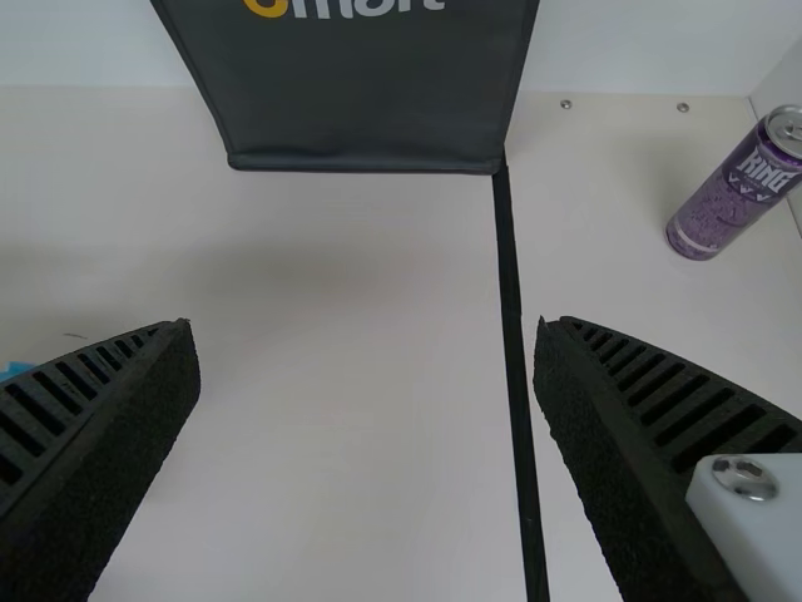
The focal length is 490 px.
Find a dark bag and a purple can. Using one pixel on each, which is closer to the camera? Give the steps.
Dark bag: at (313, 84), depth: about 44.1 cm
Purple can: at (761, 169), depth: about 38.4 cm
Depths: 38.4 < 44.1
Closer: purple can
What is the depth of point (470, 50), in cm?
40.8
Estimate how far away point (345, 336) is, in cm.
46.2
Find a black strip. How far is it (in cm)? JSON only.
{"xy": [535, 576], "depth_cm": 38.1}
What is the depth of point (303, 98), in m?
0.456
